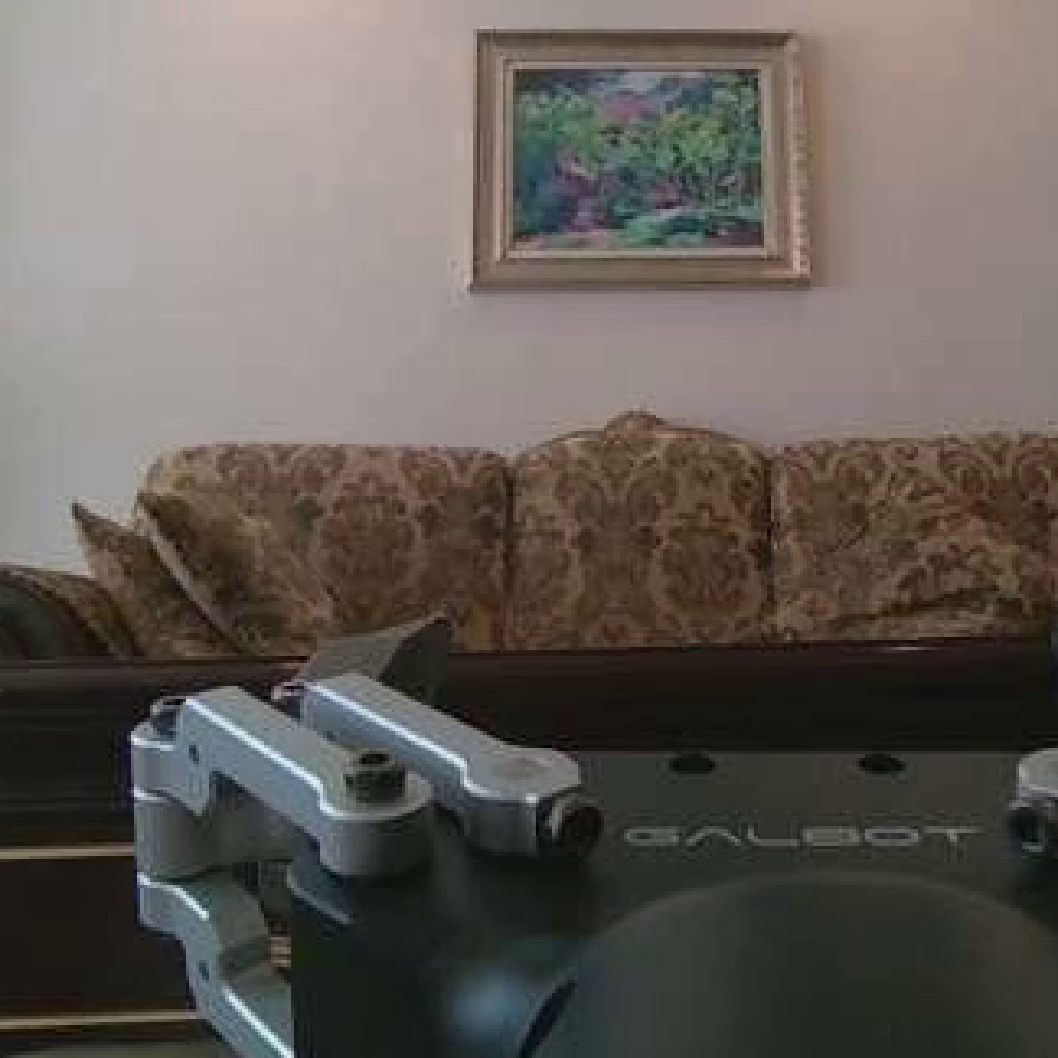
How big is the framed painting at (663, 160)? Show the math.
Real size ≈ 73.7 cm
Opposite edges: (478, 160), (804, 160)
Size in the image = 804 - 478 = 326 px
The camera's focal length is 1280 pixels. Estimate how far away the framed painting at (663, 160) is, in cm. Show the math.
Distance from the camera = focal length × real size / size in the image = 1280 × 73.7 / 326 = 289.4 cm
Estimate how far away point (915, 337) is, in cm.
282.9
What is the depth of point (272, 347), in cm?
275.3
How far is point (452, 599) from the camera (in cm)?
230.3
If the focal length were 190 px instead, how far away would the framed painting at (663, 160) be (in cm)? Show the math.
Distance from the camera = focal length × real size / size in the image = 190 × 73.7 / 326 = 43.0 cm
